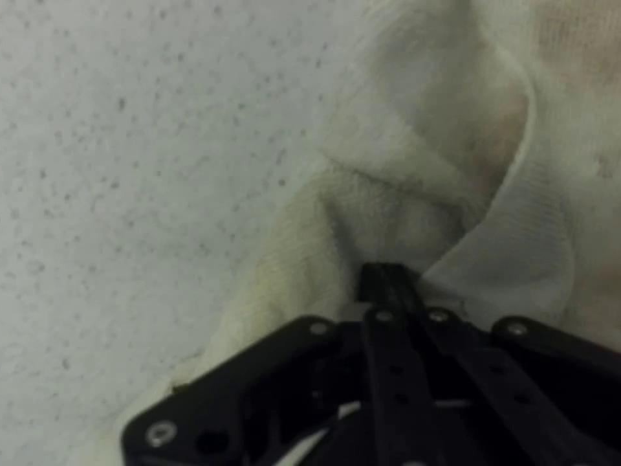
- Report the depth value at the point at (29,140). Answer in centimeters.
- about 14.7 centimeters
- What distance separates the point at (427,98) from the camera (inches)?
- about 5.8 inches
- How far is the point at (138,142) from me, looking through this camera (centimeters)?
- about 14.9 centimeters
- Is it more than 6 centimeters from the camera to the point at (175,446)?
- yes
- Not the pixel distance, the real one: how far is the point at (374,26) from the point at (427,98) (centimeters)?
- about 2.7 centimeters
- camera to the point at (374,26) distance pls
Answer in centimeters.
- about 13.8 centimeters
